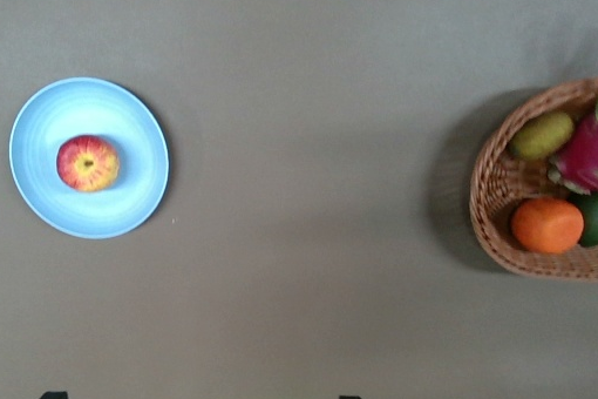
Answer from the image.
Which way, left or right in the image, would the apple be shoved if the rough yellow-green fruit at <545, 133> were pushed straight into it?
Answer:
left
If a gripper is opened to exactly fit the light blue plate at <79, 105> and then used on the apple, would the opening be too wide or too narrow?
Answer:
too wide
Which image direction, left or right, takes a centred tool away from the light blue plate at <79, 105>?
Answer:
right
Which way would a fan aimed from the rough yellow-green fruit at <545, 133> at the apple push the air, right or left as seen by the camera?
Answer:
left
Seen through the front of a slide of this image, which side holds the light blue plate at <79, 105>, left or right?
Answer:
left
